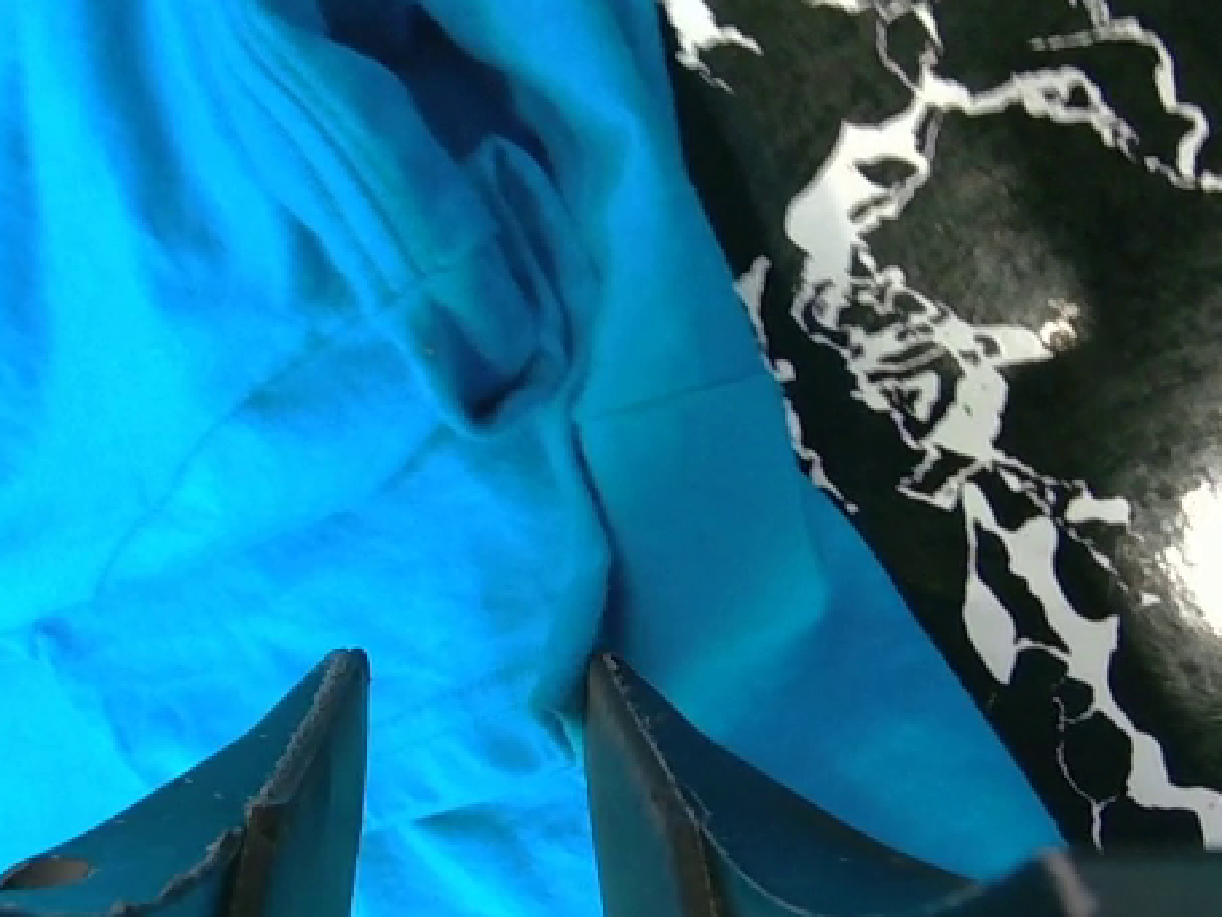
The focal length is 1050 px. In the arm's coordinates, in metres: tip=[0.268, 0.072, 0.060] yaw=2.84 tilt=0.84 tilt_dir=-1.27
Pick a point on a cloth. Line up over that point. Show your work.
Cloth: at (269, 309)
Going straight down, the gripper lands at: (542, 642)
Error right in the image ≈ -0.043 m
Error up in the image ≈ 0.051 m
Image right, in the arm's axes = (cos(yaw), sin(yaw)) = (cos(2.84), sin(2.84)) = (-0.955, 0.297)
Image up, in the arm's axes = (-sin(yaw), cos(yaw)) = (-0.297, -0.955)
Move = error right × image right + error up × image up = -0.043 × (-0.955, 0.297) + 0.051 × (-0.297, -0.955) = (0.026, -0.061) m
Goal = tip + move = (0.268, 0.072) + (0.026, -0.061) = (0.294, 0.011) m
Distance to move = √(0.026² + (-0.061)²) = 0.066 m
Lined up before the move (within 0.02 m)? 0.066 ≥ 0.02, so no
